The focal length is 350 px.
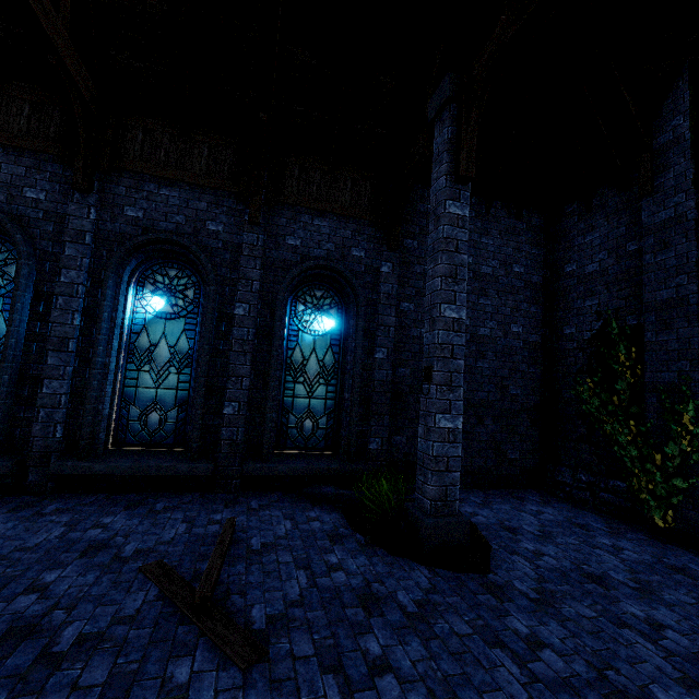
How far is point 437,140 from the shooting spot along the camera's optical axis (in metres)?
5.62

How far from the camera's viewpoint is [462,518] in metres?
4.80

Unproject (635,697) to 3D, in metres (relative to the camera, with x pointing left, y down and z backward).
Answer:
(-2.17, 2.65, -2.66)

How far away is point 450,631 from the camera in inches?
127

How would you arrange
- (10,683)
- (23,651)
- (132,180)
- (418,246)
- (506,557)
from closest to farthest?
(10,683) < (23,651) < (506,557) < (132,180) < (418,246)

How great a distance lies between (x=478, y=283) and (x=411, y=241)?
2.00 m

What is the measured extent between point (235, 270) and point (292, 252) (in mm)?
1223

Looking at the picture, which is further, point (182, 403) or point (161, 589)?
point (182, 403)

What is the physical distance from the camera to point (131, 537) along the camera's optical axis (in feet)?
15.0

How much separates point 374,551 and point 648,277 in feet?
22.8

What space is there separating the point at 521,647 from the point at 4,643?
13.9 ft

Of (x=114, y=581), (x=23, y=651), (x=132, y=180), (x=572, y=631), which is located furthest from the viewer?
(x=132, y=180)

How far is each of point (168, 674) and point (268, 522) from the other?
285 cm

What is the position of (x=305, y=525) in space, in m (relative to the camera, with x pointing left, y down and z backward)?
(0.68, 2.71, -5.37)

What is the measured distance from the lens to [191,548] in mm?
4410

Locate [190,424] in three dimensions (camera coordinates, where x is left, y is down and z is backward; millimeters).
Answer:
(2966, 1396, -6523)

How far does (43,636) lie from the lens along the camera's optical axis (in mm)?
2826

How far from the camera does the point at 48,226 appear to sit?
6195 millimetres

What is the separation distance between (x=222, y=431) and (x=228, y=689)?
14.9 feet

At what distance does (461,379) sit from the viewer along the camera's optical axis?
507 cm

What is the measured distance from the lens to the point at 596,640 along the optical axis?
10.7ft

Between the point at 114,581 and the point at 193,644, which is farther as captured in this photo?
the point at 114,581

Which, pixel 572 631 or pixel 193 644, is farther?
pixel 572 631
